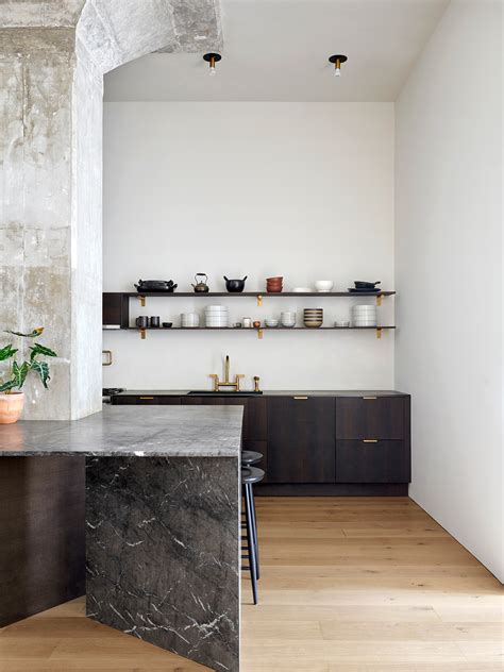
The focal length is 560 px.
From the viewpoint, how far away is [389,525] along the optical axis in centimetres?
391

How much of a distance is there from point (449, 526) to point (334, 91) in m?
3.72

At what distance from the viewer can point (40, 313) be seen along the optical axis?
9.57 feet

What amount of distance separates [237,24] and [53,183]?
1969 millimetres

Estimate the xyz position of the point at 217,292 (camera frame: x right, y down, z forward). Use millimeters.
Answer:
(-309, -385, 5039)

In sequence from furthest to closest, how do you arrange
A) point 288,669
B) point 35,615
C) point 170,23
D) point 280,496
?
1. point 280,496
2. point 170,23
3. point 35,615
4. point 288,669

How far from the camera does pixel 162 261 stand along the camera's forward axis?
206 inches

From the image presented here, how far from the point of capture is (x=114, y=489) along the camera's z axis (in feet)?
7.98

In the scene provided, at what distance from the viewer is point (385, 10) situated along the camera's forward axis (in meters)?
3.79

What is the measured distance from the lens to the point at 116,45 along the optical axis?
129 inches

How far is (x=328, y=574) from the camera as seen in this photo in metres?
3.04

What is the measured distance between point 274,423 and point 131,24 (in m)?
2.98

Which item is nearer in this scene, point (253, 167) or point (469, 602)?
point (469, 602)

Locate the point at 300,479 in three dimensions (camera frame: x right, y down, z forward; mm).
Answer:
(394, 1165, 4594)

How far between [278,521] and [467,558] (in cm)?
128

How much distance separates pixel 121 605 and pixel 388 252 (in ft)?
12.6

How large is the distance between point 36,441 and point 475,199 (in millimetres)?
2746

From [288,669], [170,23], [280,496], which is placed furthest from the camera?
[280,496]

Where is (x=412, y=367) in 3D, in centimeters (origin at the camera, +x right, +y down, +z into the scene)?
(131, 26, 463)

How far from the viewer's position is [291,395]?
468 centimetres

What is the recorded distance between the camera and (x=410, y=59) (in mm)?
4465

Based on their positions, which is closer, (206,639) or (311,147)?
(206,639)

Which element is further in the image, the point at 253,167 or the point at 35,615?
the point at 253,167
